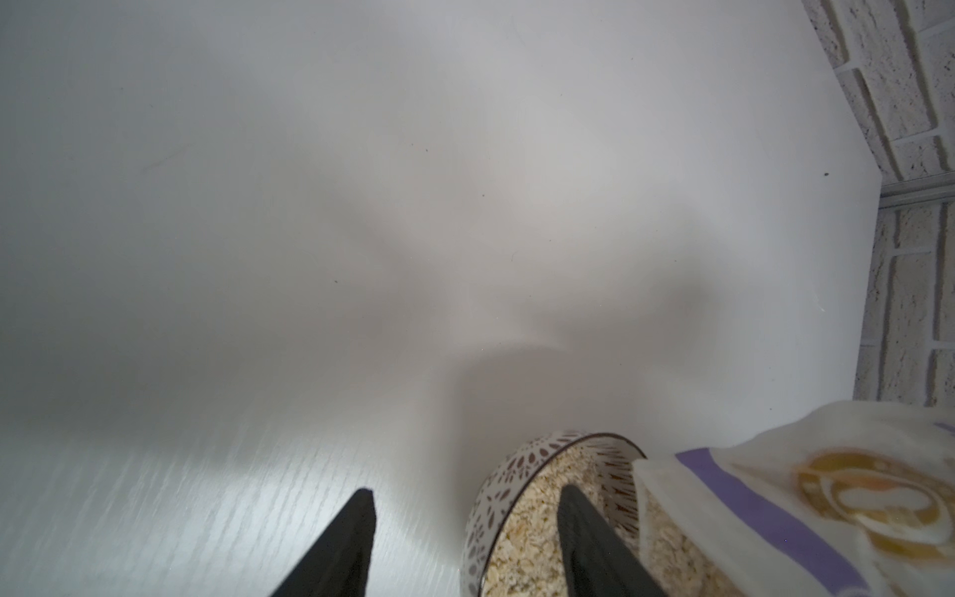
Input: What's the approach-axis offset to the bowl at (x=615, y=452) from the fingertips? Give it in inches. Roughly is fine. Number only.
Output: 2
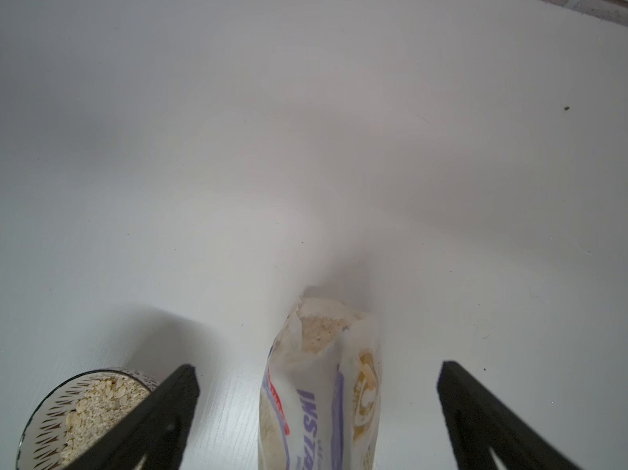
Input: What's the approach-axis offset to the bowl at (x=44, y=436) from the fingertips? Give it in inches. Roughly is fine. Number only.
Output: 2
